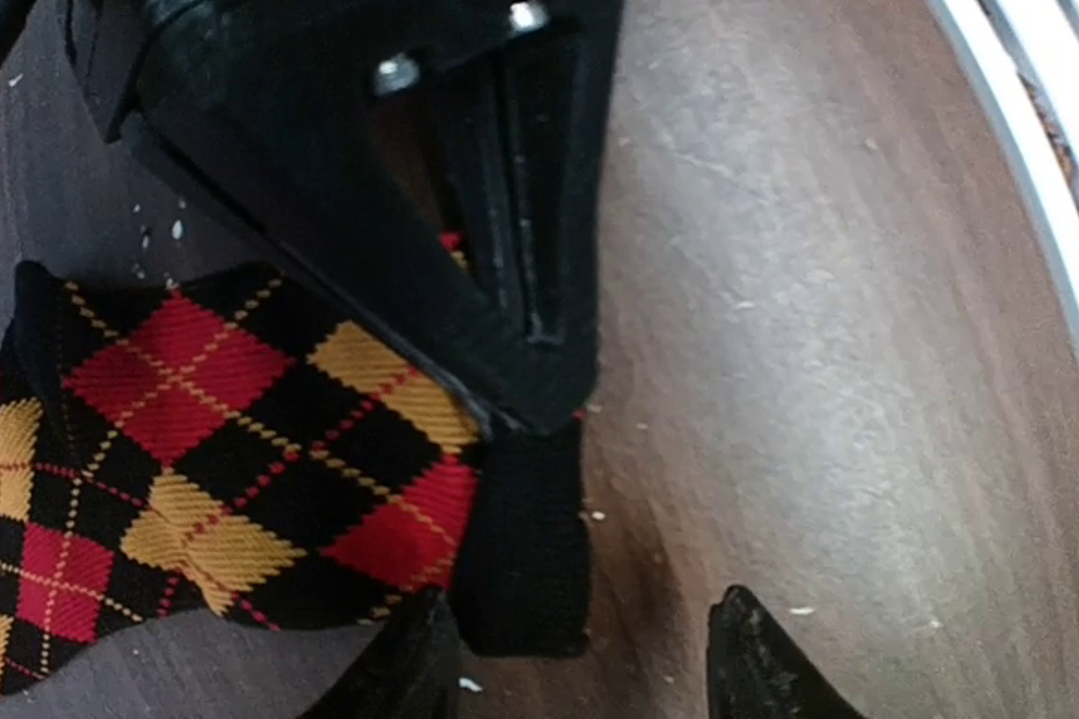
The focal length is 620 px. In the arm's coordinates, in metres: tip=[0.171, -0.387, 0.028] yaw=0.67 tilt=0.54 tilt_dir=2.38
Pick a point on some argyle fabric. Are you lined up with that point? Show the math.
Argyle fabric: pixel (211, 444)
Going straight down, the gripper lands at: (584, 607)
Error right in the image ≈ -0.077 m
Error up in the image ≈ 0.024 m
Image right, in the arm's axes = (cos(yaw), sin(yaw)) = (cos(0.67), sin(0.67)) = (0.784, 0.621)
Image up, in the arm's axes = (-sin(yaw), cos(yaw)) = (-0.621, 0.784)
Move = error right × image right + error up × image up = -0.077 × (0.784, 0.621) + 0.024 × (-0.621, 0.784) = (-0.075, -0.029) m
Goal = tip + move = (0.171, -0.387) + (-0.075, -0.029) = (0.096, -0.416) m
Distance to move = √((-0.075)² + (-0.029)²) = 0.080 m
Lined up (within 0.02 m)? 0.080 ≥ 0.02, so no
